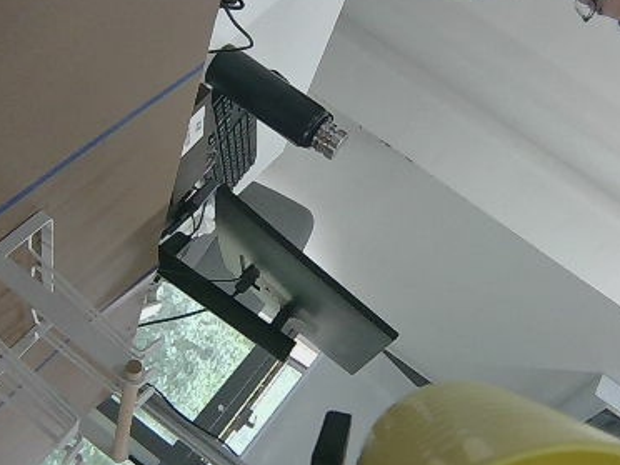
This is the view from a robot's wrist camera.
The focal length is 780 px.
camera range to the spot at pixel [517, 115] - 2.58 meters
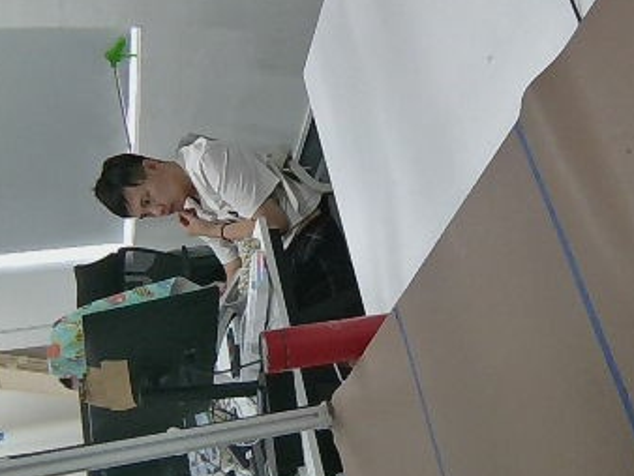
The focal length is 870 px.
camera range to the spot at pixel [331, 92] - 1.61 meters
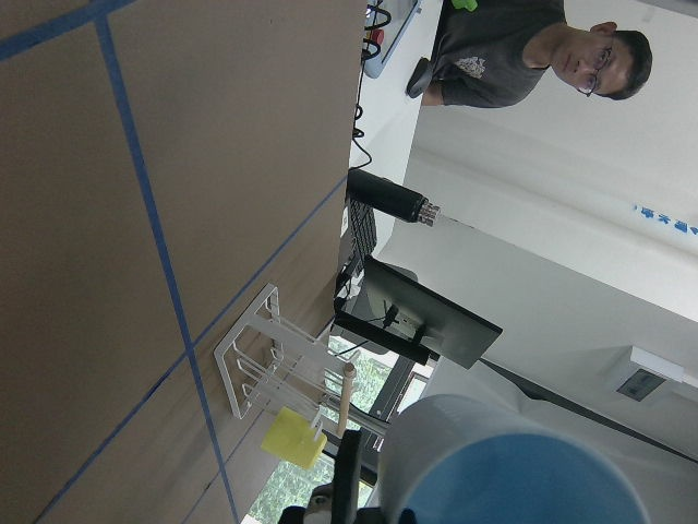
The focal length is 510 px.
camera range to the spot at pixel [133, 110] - 0.37 meters
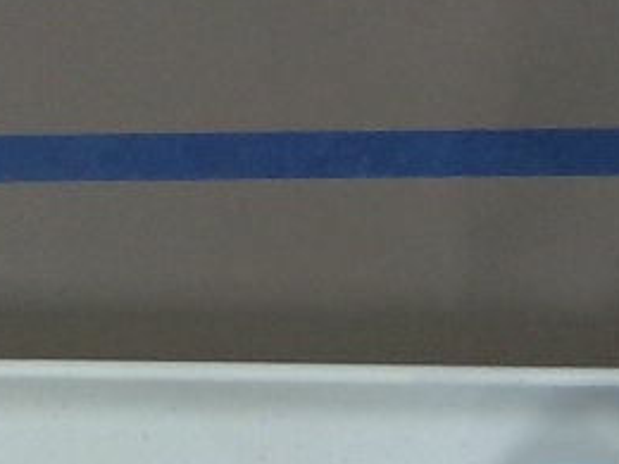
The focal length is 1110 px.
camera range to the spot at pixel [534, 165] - 0.23 meters
